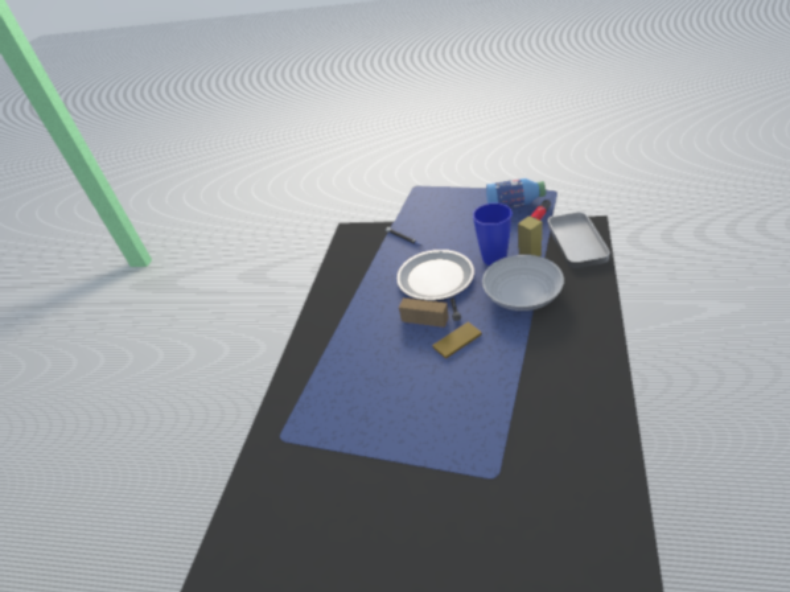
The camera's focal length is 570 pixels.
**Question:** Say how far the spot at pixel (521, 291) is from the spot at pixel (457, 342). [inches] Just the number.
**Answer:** 6.1

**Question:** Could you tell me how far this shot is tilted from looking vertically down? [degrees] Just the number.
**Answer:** 50

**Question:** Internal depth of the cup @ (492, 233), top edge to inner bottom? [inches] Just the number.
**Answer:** 3.7

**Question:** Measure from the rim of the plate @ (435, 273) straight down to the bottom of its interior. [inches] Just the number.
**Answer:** 0.3

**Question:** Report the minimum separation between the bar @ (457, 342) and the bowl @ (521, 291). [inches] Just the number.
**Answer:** 2.0

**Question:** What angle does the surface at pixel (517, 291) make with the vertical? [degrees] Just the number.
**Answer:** 90

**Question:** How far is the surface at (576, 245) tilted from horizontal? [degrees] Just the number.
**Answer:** 0

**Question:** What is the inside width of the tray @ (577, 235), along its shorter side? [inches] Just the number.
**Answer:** 2.7

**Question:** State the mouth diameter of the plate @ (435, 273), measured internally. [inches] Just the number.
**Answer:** 5.0

